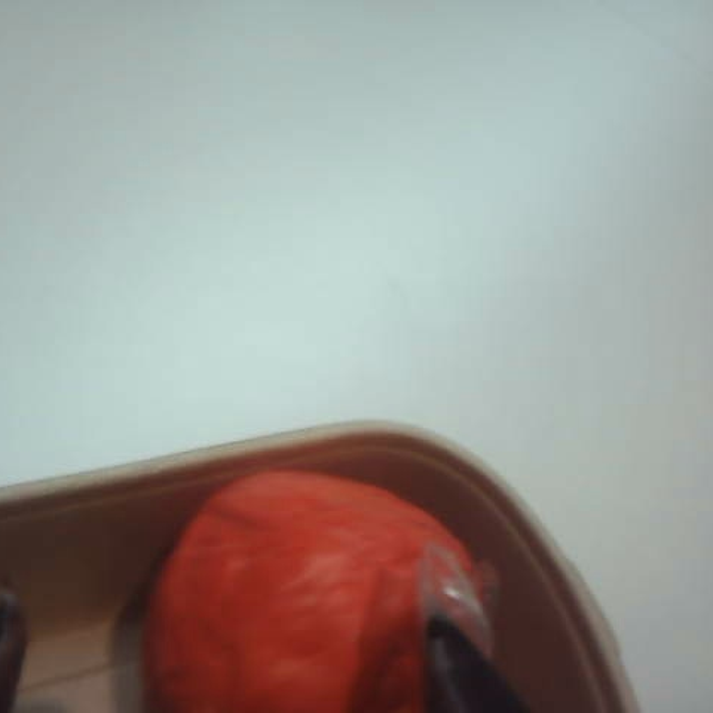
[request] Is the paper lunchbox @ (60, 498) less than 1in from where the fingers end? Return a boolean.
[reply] False
